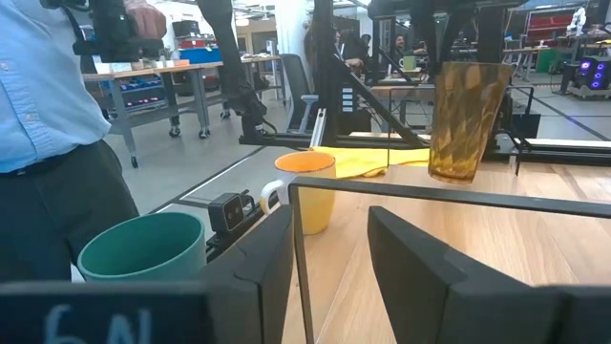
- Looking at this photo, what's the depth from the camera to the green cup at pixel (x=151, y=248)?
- 10.7 in
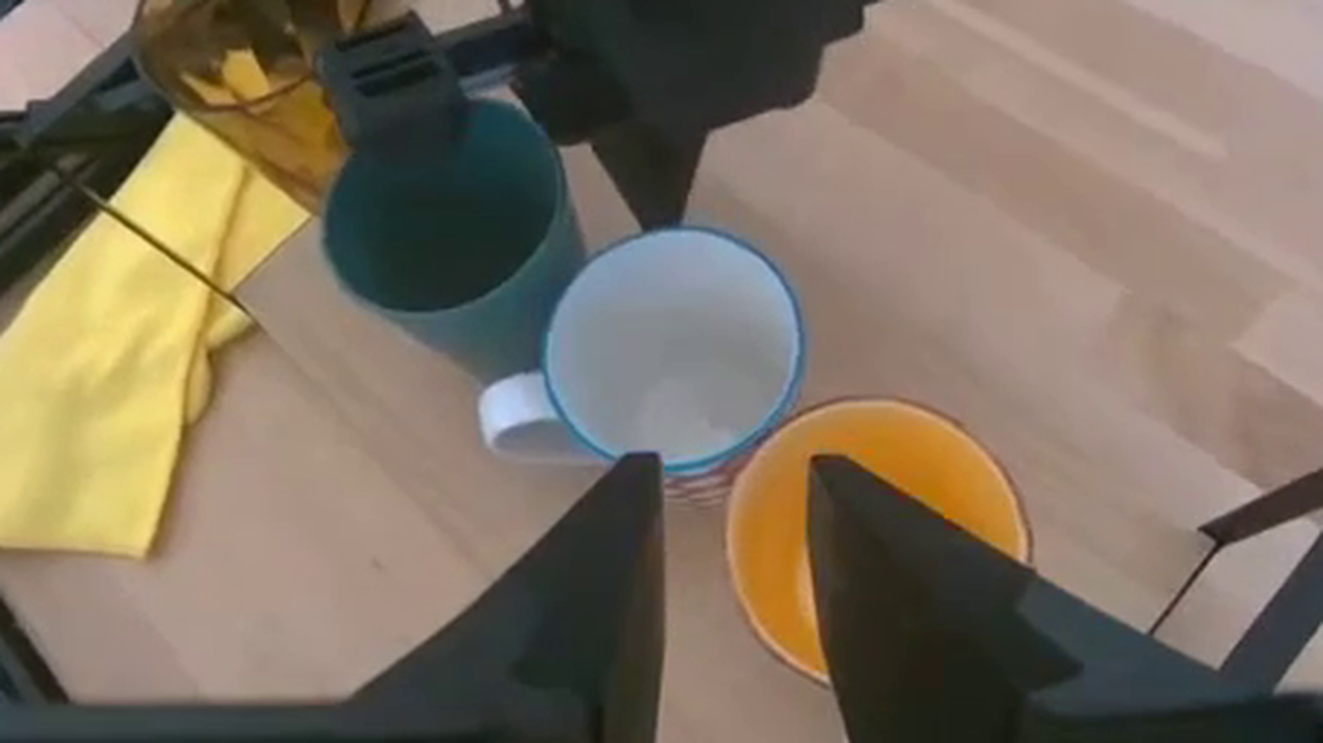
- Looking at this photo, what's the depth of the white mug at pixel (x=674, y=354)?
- 12.3 in
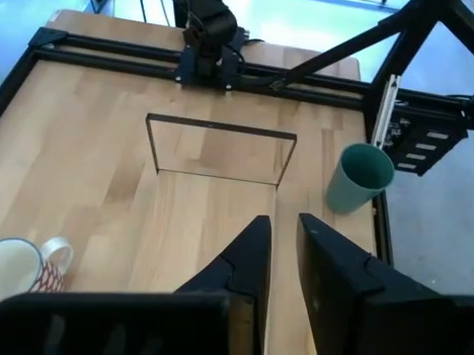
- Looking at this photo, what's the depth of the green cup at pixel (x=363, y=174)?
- 21.9 in
